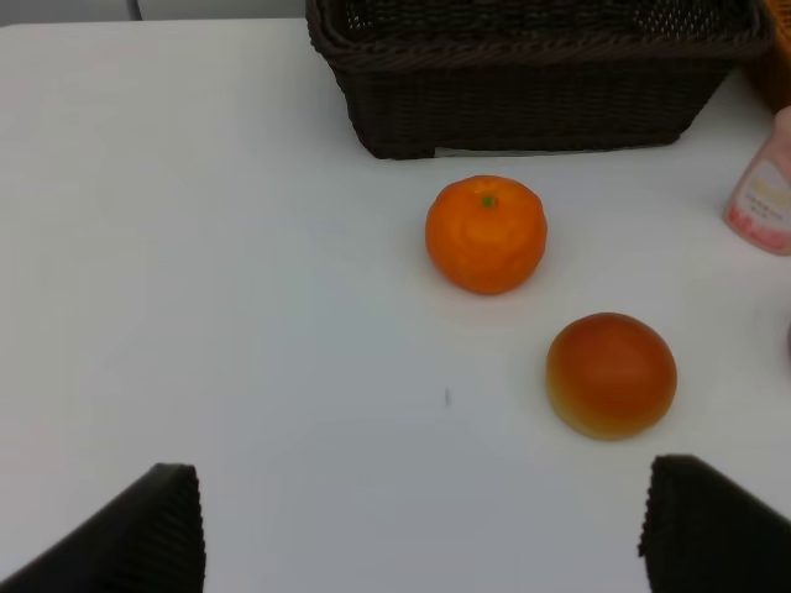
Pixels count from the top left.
[request] Which of the pink bottle at (759, 209) or the round fruit at (485, 222) does not have the other one to its right, from the camera's view?
(1) the pink bottle (2) the round fruit
[reply] (1) the pink bottle
[request] To put a marker next to the pink bottle at (759, 209) on the side nearest the round fruit at (485, 222), should it go on the left or right of the pink bottle at (759, 209) in the photo?
(1) right (2) left
[reply] (2) left
